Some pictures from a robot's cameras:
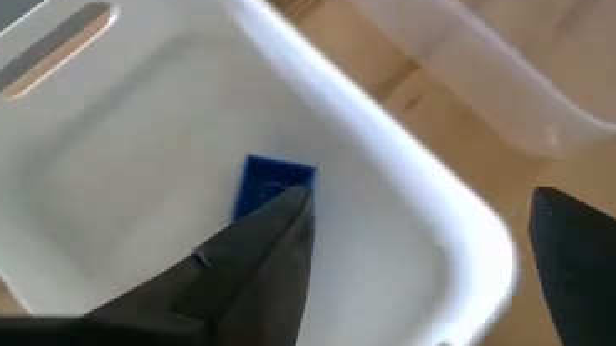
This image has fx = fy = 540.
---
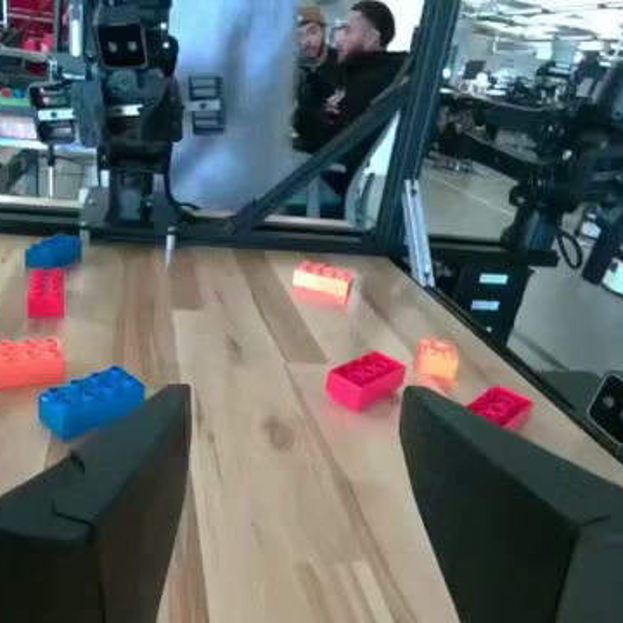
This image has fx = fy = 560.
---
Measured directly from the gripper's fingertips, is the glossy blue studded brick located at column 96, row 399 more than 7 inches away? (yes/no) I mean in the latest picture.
yes
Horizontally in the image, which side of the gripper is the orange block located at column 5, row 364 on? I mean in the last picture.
left
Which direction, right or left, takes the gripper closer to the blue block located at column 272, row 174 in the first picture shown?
left
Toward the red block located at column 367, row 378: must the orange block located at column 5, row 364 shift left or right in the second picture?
right
